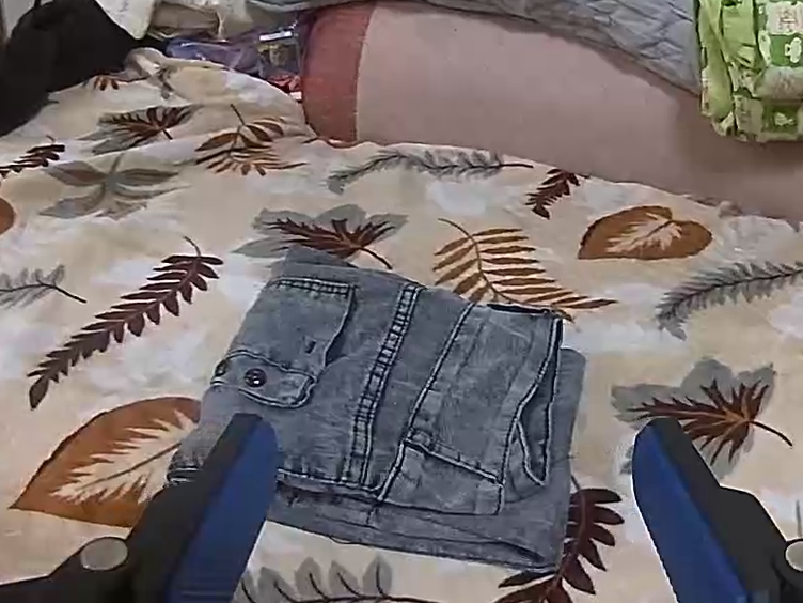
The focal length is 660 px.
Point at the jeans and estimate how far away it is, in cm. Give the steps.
Location: (416, 410)
Edges: (217, 368), (569, 458)
Apparent span = √((569 - 217)² + (458 - 368)²) = 363 px
Real span ≈ 23.6 cm
Distance from the camera = focal length × real span / apparent span = 660 × 23.6 / 363 = 42.9 cm
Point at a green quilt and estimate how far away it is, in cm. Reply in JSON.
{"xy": [790, 66], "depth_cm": 60.4}
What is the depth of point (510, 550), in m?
0.358
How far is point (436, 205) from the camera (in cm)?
70.9
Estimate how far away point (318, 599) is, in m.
0.326
